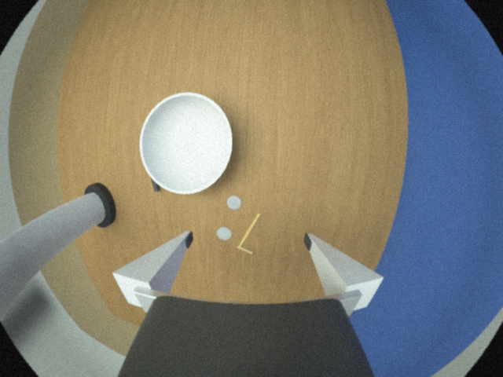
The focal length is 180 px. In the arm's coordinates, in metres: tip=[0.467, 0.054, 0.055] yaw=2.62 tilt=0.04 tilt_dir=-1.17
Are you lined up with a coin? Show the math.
Coin: at (233, 202)
Going straight down, the gripper lands at: (251, 203)
Error right in the picture ≈ -0.026 m
Error up in the picture ≈ 0.003 m
Picture right, in the arm's axes = (cos(yaw), sin(yaw)) = (cos(2.62), sin(2.62)) = (-0.867, 0.498)
Picture up, in the arm's axes = (-sin(yaw), cos(yaw)) = (-0.498, -0.867)
Move = error right × picture right + error up × picture up = -0.026 × (-0.867, 0.498) + 0.003 × (-0.498, -0.867) = (0.021, -0.016) m
Goal = tip + move = (0.467, 0.054) + (0.021, -0.016) = (0.488, 0.038) m
Distance to move = √(0.021² + (-0.016)²) = 0.026 m
Lined up (within 0.02 m)? 0.026 ≥ 0.02, so no
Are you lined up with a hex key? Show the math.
Hex key: at (247, 232)
Going straight down, the gripper lands at: (251, 203)
Error right in the picture ≈ -0.005 m
Error up in the picture ≈ -0.046 m
Picture right, in the arm's axes = (cos(yaw), sin(yaw)) = (cos(2.62), sin(2.62)) = (-0.867, 0.498)
Picture up, in the arm's axes = (-sin(yaw), cos(yaw)) = (-0.498, -0.867)
Move = error right × picture right + error up × picture up = -0.005 × (-0.867, 0.498) + (-0.046) × (-0.498, -0.867) = (0.027, 0.037) m
Goal = tip + move = (0.467, 0.054) + (0.027, 0.037) = (0.494, 0.091) m
Distance to move = √(0.027² + 0.037²) = 0.046 m
Lined up (within 0.02 m)? 0.046 ≥ 0.02, so no
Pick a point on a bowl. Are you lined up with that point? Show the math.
Bowl: at (185, 143)
Going straight down, the gripper lands at: (251, 203)
Error right in the picture ≈ -0.094 m
Error up in the picture ≈ 0.087 m
Picture right, in the arm's axes = (cos(yaw), sin(yaw)) = (cos(2.62), sin(2.62)) = (-0.867, 0.498)
Picture up, in the arm's axes = (-sin(yaw), cos(yaw)) = (-0.498, -0.867)
Move = error right × picture right + error up × picture up = -0.094 × (-0.867, 0.498) + 0.087 × (-0.498, -0.867) = (0.038, -0.122) m
Goal = tip + move = (0.467, 0.054) + (0.038, -0.122) = (0.505, -0.068) m
Distance to move = √(0.038² + (-0.122)²) = 0.128 m
Lined up (within 0.02 m)? 0.128 ≥ 0.02, so no
